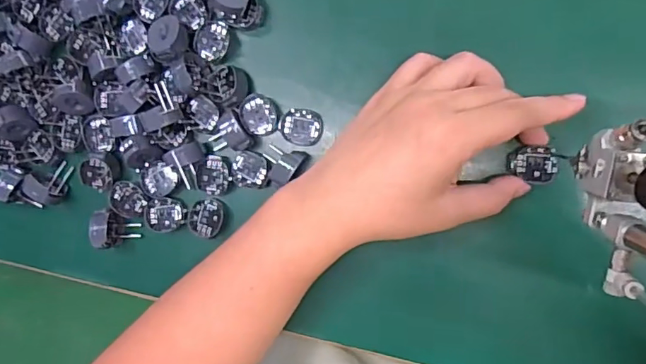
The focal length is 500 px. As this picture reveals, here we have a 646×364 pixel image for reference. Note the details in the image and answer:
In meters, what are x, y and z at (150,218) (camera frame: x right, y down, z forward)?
(-0.126, 0.026, 0.363)

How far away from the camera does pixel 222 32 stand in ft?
1.139

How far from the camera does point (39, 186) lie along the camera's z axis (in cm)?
36.6

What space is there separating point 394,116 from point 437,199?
56 millimetres

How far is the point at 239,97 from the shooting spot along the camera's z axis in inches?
13.52

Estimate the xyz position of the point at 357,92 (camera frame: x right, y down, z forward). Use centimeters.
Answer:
(2.4, -6.3, 34.8)

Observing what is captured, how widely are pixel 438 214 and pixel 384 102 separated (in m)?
0.077

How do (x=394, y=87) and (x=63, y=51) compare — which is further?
(x=63, y=51)

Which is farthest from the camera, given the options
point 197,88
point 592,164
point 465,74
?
point 197,88

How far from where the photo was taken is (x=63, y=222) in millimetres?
386

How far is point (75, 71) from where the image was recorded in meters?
0.360

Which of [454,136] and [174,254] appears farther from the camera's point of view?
[174,254]

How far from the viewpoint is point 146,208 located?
1.193ft

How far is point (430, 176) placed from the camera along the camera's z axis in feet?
0.917

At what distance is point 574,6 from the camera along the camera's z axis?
329 mm

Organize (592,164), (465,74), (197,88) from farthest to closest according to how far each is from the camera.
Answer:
(197,88) → (465,74) → (592,164)

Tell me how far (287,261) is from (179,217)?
10.6 cm

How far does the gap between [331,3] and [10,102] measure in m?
0.248

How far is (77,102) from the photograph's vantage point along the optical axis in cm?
35.9

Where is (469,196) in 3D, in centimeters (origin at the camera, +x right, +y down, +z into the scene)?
(9.0, 0.9, 30.8)

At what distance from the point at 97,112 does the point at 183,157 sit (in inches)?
2.98

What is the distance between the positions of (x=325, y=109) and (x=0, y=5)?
0.822 ft

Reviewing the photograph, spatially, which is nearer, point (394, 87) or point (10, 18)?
point (394, 87)
